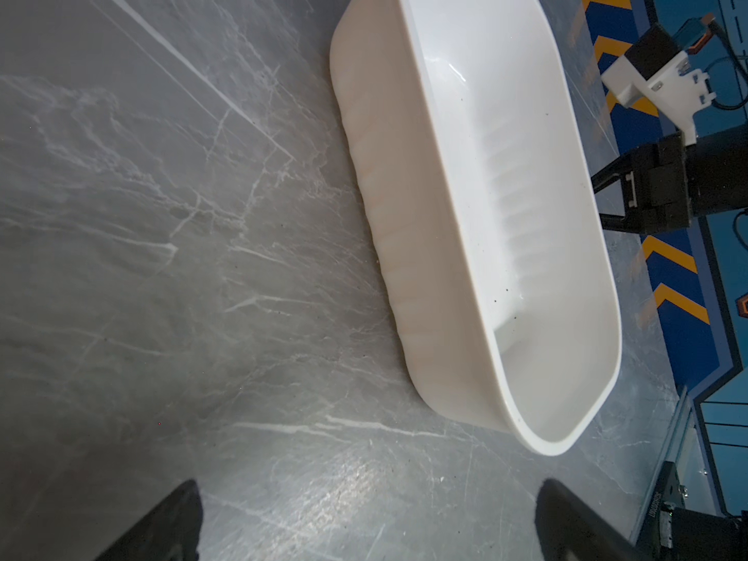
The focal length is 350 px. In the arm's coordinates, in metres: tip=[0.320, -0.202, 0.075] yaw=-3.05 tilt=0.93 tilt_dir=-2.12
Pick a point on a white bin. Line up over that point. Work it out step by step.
White bin: at (447, 71)
Where the gripper would land: (285, 464)
Error right in the image ~ 0.104 m
Error up in the image ~ 0.237 m
Image right, in the arm's axes = (cos(yaw), sin(yaw)) = (cos(-3.05), sin(-3.05)) = (-0.996, -0.091)
Image up, in the arm's axes = (-sin(yaw), cos(yaw)) = (0.091, -0.996)
Move = error right * image right + error up * image up = 0.104 * (-0.996, -0.091) + 0.237 * (0.091, -0.996) = (-0.082, -0.246) m
Target = tip + move = (0.320, -0.202) + (-0.082, -0.246) = (0.238, -0.448) m
Length of the move = sqrt((-0.082)**2 + (-0.246)**2) = 0.259 m
Lined up before the move (within 0.02 m)? 0.259 >= 0.02, so no
